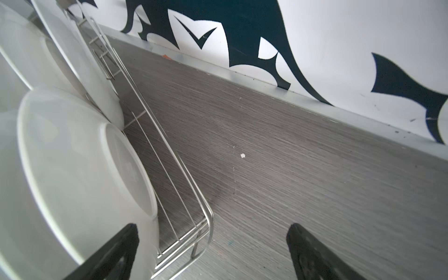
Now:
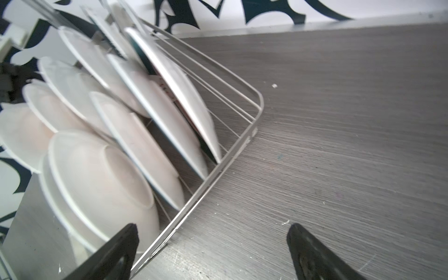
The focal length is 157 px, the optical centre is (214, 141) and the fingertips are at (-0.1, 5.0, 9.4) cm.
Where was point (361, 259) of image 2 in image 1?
out of view
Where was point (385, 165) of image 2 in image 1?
out of view
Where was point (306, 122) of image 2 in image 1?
[265, 211]
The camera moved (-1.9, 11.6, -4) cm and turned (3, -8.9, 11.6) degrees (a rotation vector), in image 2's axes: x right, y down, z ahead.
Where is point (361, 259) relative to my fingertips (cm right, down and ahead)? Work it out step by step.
Match in image 1: out of view, so can't triangulate
Estimated depth ≈ 19.2 cm
Right of the camera ≈ 18.0 cm
Down from the camera ≈ 13.6 cm
Offset = (right, down, depth) − fingertips = (18.0, 13.6, 19.2) − (-0.1, 5.0, 9.4) = (18.1, 8.6, 9.8) cm
Is that point where the fingertips would close? no
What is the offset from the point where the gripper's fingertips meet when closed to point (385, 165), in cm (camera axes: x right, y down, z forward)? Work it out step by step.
Match in image 1: out of view, so can't triangulate
Estimated depth ≈ 20.4 cm
Right of the camera = (x − centre x) × depth / focal length = (385 − 214) × 20.4 / 157 = 22.2 cm
Down from the camera = (y − centre y) × depth / focal length = (165 − 141) × 20.4 / 157 = 3.1 cm
Offset = (right, down, depth) − fingertips = (22.2, 3.1, 20.4) − (-0.1, 5.0, 9.4) = (22.3, -1.9, 11.0) cm
Is that point where the fingertips would close? no
